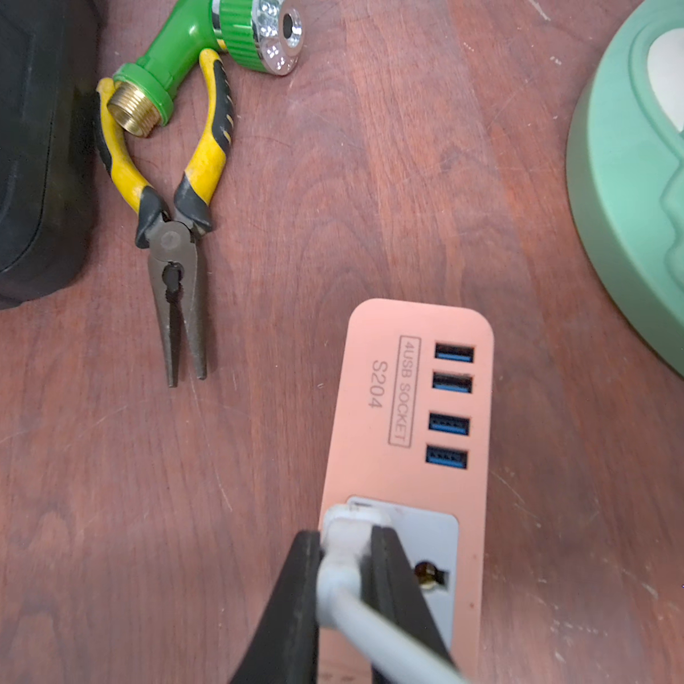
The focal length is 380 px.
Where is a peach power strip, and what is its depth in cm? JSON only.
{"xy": [413, 404], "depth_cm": 11.4}
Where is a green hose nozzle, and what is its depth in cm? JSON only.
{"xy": [253, 29], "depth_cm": 18.8}
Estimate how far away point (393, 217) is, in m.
0.18
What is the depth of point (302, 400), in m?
0.16
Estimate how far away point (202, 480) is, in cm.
15.8
